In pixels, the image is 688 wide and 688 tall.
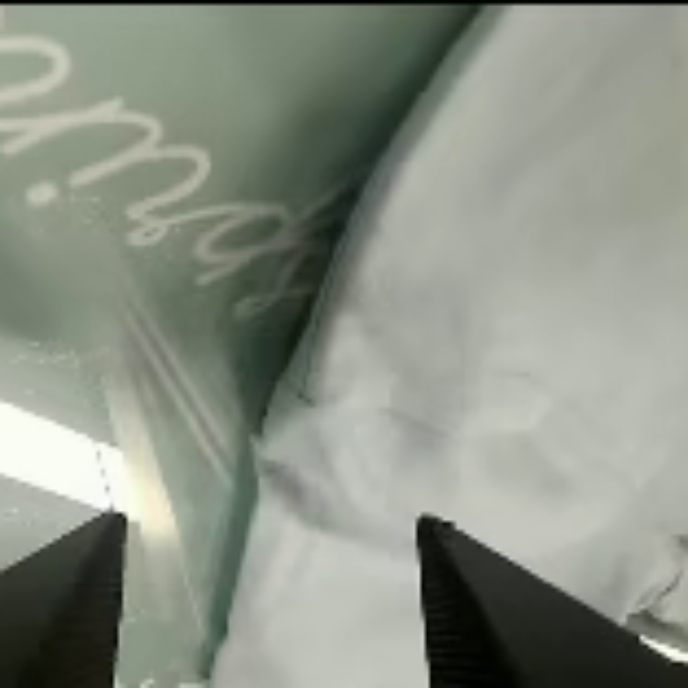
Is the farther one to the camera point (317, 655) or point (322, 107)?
point (317, 655)

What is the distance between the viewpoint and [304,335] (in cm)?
20.5

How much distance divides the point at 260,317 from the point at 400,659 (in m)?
0.17

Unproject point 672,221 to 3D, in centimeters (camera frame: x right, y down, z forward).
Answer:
(7.6, -2.8, 25.1)

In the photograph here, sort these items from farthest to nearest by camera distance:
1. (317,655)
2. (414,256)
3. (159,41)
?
1. (317,655)
2. (414,256)
3. (159,41)

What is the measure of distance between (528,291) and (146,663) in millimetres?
127

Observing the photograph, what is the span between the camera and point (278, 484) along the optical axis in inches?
9.04

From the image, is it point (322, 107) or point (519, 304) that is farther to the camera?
point (519, 304)

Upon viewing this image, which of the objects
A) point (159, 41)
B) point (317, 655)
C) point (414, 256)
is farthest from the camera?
point (317, 655)

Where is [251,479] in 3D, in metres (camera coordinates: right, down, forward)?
(-0.020, 0.030, 0.227)

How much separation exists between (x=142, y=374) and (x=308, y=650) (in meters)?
0.13

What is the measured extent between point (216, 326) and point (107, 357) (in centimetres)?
2.1

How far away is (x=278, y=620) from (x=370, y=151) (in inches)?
5.36

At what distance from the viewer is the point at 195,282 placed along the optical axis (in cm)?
18.1

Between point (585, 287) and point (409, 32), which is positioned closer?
point (409, 32)

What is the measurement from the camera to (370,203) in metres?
0.19

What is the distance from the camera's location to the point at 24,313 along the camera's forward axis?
16.7 centimetres

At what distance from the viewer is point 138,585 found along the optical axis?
0.23 metres

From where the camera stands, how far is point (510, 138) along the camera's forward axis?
0.20m

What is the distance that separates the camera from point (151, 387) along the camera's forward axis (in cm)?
19.2

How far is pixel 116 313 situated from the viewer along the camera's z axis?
17.6 cm

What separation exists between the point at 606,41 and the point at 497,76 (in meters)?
0.03

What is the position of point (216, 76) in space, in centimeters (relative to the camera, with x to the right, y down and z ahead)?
(-1.9, -4.0, 15.7)
